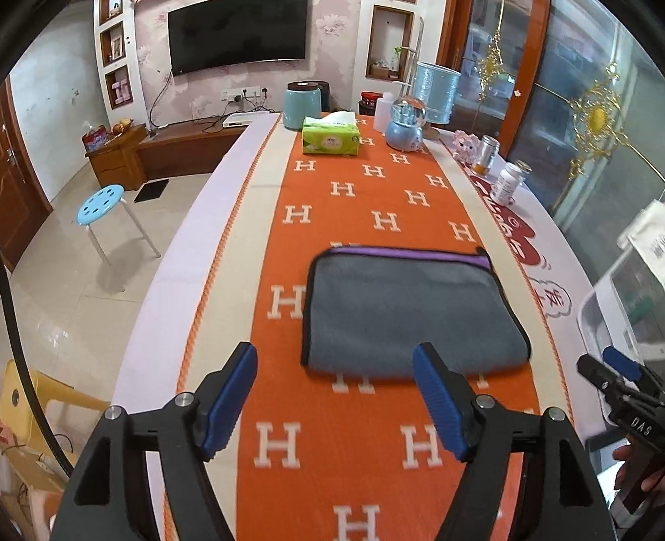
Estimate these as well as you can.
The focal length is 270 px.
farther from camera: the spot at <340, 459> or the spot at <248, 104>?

The spot at <248, 104>

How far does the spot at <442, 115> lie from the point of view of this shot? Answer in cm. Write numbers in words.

Sixty-seven centimetres

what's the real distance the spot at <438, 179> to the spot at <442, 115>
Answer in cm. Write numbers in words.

Twenty-nine centimetres

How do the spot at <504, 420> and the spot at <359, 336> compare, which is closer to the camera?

The spot at <504, 420>

